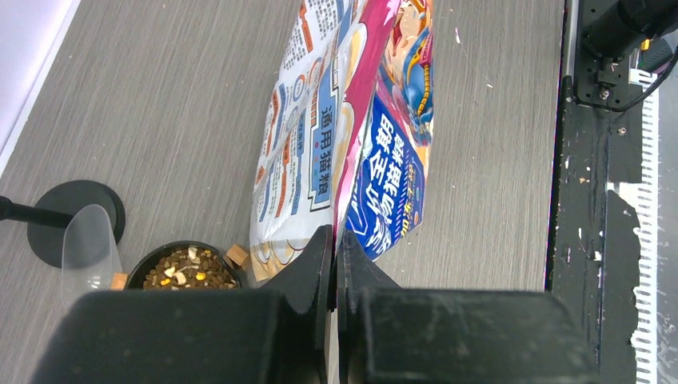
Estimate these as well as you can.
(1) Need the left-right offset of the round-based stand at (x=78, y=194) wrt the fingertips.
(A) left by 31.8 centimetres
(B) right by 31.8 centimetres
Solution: (A)
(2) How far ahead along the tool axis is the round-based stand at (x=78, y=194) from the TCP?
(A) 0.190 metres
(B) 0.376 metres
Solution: (A)
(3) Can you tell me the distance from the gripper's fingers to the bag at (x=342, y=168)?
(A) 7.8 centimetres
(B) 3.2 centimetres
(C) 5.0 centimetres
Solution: (B)
